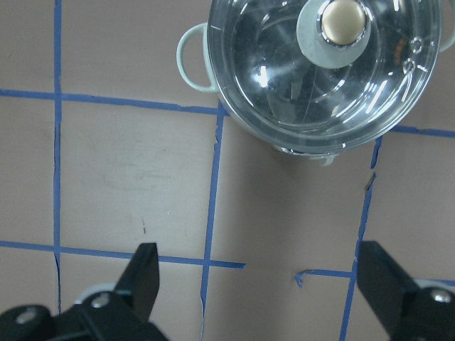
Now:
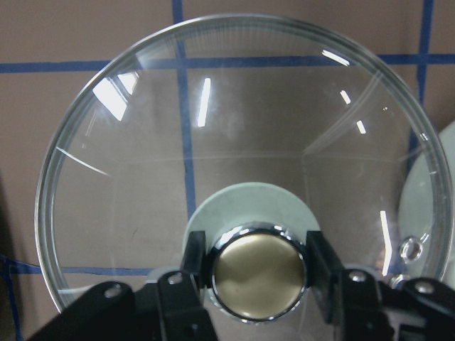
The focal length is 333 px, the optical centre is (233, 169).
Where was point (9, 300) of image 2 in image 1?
out of view
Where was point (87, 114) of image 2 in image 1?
out of view
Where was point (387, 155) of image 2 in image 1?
out of view
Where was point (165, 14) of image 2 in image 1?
out of view
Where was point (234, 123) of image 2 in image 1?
out of view
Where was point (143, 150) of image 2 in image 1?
out of view
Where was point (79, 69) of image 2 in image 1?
out of view
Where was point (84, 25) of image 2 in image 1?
out of view
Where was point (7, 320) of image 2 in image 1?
out of view
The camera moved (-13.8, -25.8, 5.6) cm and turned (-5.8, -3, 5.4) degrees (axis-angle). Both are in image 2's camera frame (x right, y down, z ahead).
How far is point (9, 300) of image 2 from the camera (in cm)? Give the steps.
Match in image 1: out of view, so can't triangulate
Depth by eye ≈ 42.1 cm
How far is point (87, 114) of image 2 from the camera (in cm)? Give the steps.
Match in image 1: out of view, so can't triangulate
Depth by eye ≈ 18.6 cm
